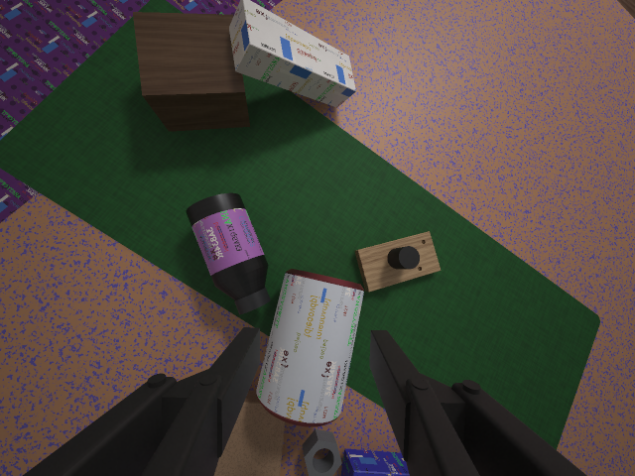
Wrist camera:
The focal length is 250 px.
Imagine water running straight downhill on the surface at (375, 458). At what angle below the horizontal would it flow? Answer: 90 deg.
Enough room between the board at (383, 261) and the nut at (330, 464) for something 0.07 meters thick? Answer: Yes.
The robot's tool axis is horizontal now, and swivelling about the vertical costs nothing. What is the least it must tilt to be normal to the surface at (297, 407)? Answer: 78 deg.
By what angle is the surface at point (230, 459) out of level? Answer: 0 deg.
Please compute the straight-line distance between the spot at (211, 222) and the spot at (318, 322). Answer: 0.12 meters.
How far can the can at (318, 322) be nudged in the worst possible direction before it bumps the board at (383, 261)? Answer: 0.02 meters.
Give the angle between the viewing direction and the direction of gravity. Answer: 13 deg.
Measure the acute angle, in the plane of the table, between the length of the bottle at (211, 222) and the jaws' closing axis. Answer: 66 deg.
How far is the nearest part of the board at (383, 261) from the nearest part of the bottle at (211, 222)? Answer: 0.10 meters.
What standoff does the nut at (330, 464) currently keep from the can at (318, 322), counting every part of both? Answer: 0.04 meters.
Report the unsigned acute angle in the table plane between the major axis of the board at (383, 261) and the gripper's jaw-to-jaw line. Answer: 16 deg.
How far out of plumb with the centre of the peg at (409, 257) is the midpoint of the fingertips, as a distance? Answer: 0.12 meters.
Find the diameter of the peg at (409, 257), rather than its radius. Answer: 0.02 meters.
